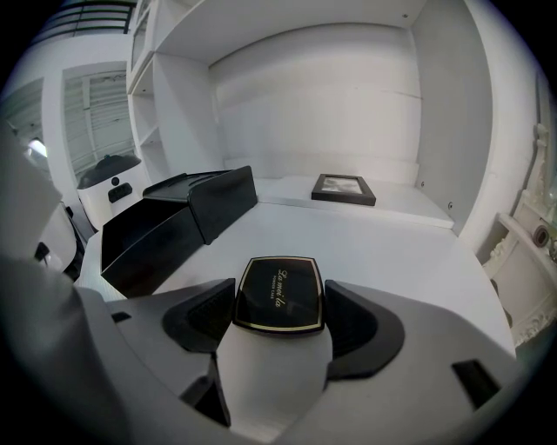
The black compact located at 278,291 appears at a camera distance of 9.0 centimetres.
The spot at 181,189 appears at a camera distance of 19.8 centimetres.
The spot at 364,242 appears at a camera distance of 14.8 centimetres.
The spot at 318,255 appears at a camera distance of 14.1 centimetres.
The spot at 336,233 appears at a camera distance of 16.8 centimetres.
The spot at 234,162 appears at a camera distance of 49.4 centimetres.
